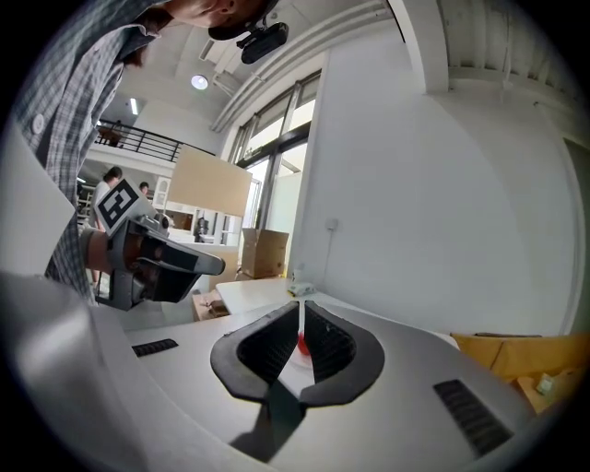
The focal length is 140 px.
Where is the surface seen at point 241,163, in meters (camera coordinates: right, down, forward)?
(-1.387, -1.710, 2.950)

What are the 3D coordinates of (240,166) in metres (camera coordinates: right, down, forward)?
(-1.456, -1.672, 3.008)

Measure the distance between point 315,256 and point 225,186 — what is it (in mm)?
1423

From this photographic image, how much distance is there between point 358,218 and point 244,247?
39.21 inches

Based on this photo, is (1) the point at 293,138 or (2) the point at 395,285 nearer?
(2) the point at 395,285

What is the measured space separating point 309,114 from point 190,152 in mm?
1898

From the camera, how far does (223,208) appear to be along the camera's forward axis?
63.56 inches

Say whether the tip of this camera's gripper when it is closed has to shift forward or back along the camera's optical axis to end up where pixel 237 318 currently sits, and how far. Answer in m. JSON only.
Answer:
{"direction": "forward", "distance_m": 0.359}

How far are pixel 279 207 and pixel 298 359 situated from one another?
72.03 inches

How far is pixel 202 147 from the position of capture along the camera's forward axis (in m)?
4.019

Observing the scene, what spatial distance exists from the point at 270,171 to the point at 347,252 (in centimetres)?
181.2

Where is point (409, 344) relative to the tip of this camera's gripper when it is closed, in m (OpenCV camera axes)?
(0.433, 0.371, 0.264)

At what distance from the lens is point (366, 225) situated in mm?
856

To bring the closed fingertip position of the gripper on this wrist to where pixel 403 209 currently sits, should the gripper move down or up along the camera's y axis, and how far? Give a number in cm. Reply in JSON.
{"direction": "up", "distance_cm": 20.6}

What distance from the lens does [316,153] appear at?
47.14 inches

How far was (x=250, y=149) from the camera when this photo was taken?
9.137 ft

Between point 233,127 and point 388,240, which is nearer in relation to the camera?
point 388,240

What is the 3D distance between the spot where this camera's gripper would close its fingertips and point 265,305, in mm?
614

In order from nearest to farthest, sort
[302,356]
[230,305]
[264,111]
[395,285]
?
1. [302,356]
2. [230,305]
3. [395,285]
4. [264,111]

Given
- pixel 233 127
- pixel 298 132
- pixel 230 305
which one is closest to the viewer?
pixel 230 305

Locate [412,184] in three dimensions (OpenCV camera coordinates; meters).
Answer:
(0.678, -0.306, 0.679)

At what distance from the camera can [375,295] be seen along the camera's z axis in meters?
0.754

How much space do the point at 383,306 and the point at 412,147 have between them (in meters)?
1.037

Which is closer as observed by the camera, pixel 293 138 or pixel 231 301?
pixel 231 301

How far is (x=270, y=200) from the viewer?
2.091m

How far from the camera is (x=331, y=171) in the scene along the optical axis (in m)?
1.075

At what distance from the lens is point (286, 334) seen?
83mm
